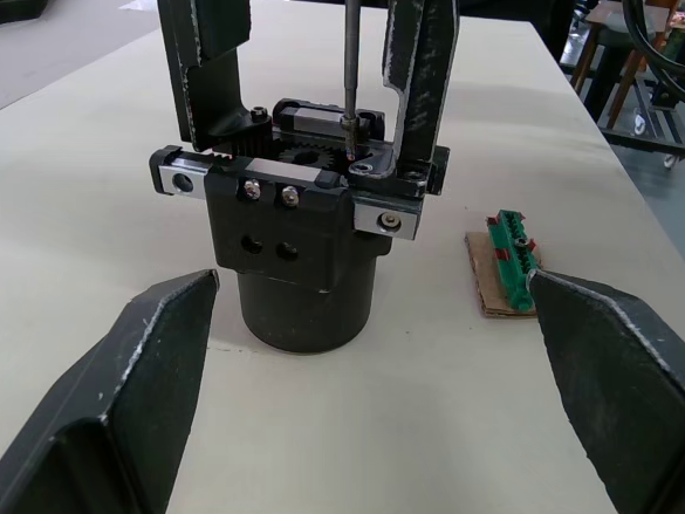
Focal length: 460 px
Seen from the camera, the spot at column 218, row 184 lies at a depth of 4.4 inches.
Seen from the camera, the spot at column 259, row 420 lies at a depth of 5.4 inches.
Seen from the camera, the spot at column 426, row 21 lies at a depth of 3.8 inches.
